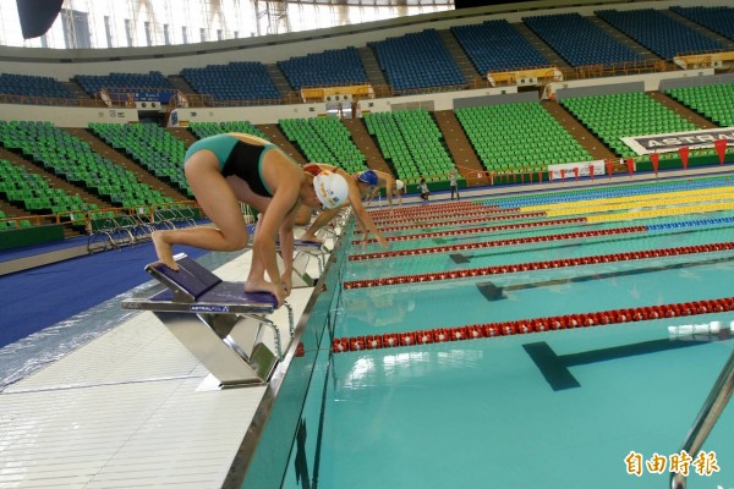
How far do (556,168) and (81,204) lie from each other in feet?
49.7

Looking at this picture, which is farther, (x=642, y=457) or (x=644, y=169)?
(x=644, y=169)

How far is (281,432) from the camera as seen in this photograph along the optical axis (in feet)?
6.33

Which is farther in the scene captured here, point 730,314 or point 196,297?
point 730,314

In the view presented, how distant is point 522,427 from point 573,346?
45.9 inches

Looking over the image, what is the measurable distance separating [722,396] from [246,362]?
1.79 m

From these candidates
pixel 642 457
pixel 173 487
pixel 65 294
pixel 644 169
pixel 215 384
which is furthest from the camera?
pixel 644 169

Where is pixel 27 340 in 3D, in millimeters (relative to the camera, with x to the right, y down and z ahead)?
(-2362, 668, 3617)

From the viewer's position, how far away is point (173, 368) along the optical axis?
2.84 m

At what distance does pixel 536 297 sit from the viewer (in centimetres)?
459

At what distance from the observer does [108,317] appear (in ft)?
13.9

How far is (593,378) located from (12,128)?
1902 centimetres

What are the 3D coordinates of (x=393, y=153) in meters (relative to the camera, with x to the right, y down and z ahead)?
(1.09, -3.79, 21.62)

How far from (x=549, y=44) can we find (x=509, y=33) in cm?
245

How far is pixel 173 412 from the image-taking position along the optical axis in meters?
2.21

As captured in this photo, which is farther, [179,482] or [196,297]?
[196,297]

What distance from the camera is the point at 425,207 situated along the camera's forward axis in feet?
47.0

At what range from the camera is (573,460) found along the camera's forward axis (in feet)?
6.84

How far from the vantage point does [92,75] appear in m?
24.5

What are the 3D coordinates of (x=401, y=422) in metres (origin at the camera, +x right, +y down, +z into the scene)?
(0.17, 0.87, 2.53)

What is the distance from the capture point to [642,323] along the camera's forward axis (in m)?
3.61

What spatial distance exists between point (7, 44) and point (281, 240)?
2541cm

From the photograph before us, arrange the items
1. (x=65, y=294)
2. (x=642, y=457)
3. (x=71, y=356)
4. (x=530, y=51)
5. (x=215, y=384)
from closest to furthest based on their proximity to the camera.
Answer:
1. (x=642, y=457)
2. (x=215, y=384)
3. (x=71, y=356)
4. (x=65, y=294)
5. (x=530, y=51)
